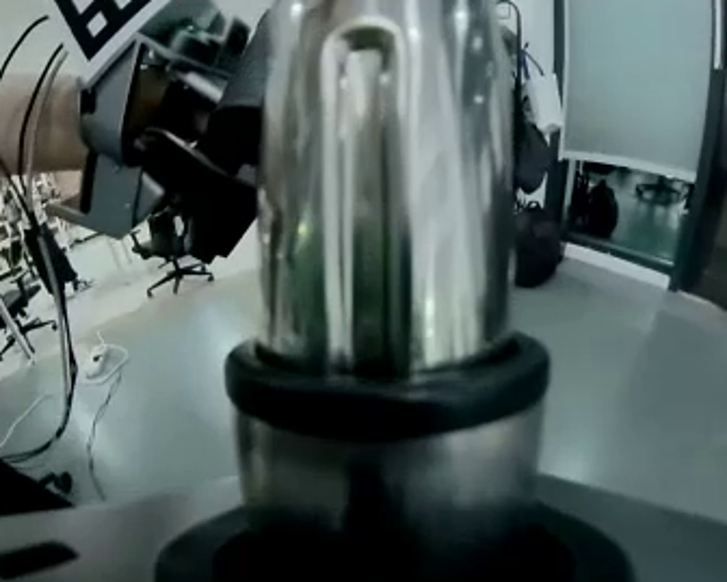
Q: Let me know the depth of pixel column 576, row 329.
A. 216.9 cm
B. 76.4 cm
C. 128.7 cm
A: C
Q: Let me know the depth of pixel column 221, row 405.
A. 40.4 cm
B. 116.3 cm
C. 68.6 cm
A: B
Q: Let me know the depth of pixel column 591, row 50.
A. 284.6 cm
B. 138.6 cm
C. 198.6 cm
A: B
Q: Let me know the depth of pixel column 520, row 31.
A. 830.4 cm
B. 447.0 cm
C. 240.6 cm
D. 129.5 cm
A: D
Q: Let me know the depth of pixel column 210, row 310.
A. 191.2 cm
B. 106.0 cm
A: A
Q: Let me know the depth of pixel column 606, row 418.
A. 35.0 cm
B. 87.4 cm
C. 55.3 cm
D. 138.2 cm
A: B
